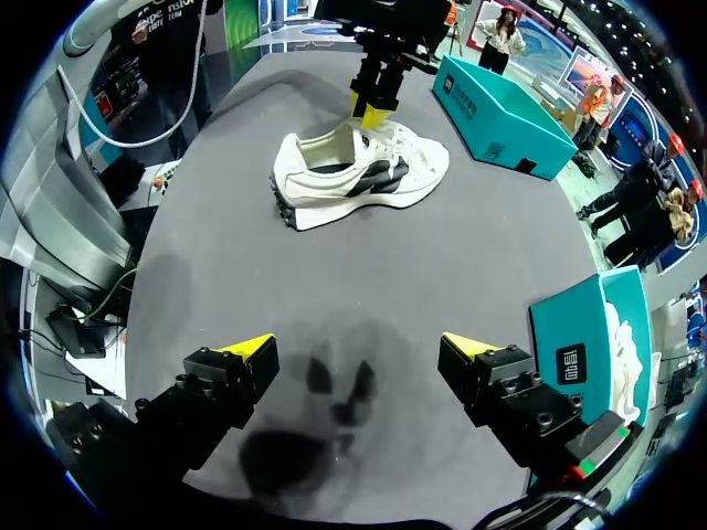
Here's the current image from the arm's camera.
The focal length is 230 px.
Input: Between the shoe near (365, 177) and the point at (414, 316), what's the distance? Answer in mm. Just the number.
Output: 183
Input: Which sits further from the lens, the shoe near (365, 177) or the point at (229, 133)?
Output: point at (229, 133)
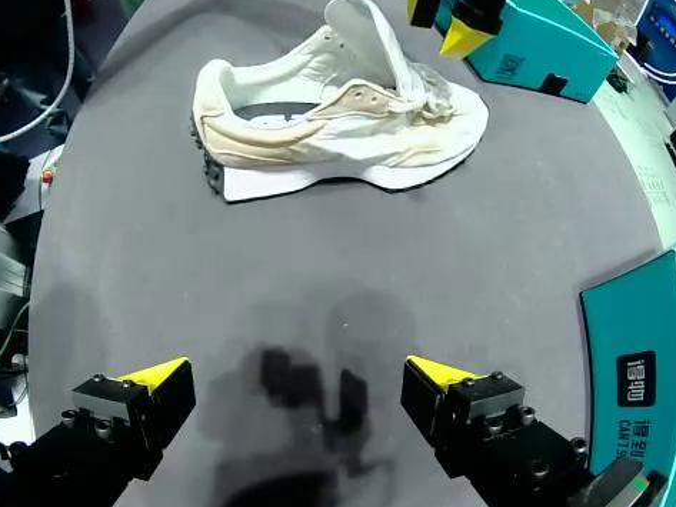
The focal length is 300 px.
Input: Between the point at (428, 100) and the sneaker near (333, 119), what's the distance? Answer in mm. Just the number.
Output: 89
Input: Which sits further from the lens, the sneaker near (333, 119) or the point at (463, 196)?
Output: point at (463, 196)
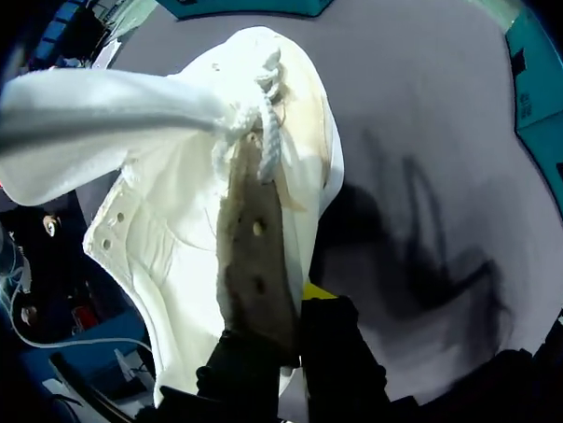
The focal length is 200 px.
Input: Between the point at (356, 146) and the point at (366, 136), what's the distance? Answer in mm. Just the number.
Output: 15
